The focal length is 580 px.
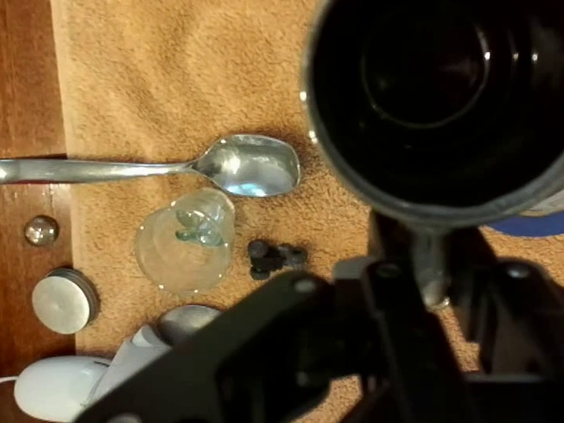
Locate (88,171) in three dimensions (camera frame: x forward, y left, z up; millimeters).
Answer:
(358, 117, 25)

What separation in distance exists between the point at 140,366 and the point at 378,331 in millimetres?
282

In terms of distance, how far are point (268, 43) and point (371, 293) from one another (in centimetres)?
23.9

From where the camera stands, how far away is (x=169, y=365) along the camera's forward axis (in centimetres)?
9.8

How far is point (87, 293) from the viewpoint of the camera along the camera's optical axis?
0.39 metres

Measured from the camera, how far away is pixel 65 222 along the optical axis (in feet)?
1.26

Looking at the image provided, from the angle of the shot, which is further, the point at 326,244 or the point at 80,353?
the point at 80,353

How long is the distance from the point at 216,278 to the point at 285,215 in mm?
57

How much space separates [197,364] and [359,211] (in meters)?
0.26

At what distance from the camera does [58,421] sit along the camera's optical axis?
15.55 inches

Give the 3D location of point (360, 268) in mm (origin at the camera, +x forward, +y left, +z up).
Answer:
(142, -20, -14)

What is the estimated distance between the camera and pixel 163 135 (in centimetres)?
34.9

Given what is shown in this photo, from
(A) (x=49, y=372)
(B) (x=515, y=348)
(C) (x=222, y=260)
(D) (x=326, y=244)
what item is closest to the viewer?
(B) (x=515, y=348)

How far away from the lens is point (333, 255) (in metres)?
0.37

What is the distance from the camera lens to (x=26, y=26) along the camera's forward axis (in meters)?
0.35

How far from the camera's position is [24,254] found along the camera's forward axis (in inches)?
15.40

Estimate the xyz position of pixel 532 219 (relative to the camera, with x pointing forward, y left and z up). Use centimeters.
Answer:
(32.2, -14.2, -0.5)

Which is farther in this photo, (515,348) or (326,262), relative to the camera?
(326,262)

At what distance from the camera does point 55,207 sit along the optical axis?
0.38 m

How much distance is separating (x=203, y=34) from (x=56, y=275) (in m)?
0.18

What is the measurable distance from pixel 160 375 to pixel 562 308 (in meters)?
0.07

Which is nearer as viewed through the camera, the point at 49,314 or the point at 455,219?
the point at 455,219

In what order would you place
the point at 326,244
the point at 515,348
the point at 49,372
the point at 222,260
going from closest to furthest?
the point at 515,348 → the point at 222,260 → the point at 326,244 → the point at 49,372
